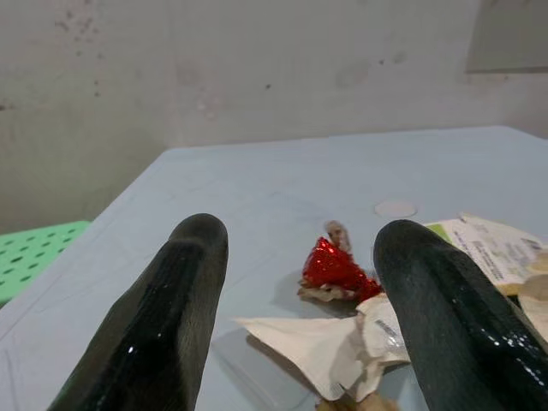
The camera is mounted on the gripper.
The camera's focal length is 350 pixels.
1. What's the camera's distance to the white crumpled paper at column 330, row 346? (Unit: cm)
20.6 cm.
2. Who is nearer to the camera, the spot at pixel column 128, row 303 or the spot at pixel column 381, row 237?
The spot at pixel column 128, row 303.
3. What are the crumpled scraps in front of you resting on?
They are resting on a pale, flat tabletop-like surface.
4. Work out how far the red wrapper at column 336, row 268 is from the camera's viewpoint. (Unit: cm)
25.0 cm.
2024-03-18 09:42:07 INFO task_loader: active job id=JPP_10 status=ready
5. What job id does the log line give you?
JPP_10
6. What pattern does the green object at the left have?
It has rows of small dark holes or dots.
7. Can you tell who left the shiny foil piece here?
No, the photo can't show that.
